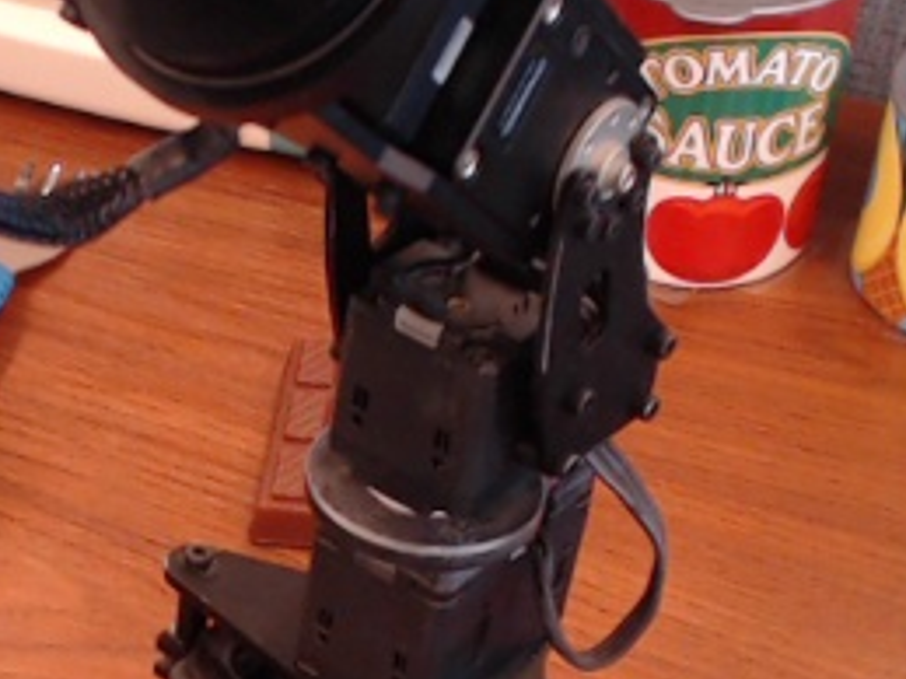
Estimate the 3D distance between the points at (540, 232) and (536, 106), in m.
0.022
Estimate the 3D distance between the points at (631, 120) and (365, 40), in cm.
8.0
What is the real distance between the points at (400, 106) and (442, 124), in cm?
1.3
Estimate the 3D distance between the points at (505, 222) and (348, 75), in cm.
5.8
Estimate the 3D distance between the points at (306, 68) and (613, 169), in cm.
7.4
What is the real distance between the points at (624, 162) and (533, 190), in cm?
2.3
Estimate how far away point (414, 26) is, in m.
0.236
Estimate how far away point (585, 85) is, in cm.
28.8
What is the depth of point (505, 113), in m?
0.276
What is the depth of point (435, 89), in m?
0.271
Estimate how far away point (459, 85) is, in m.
0.277
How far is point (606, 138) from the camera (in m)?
0.298
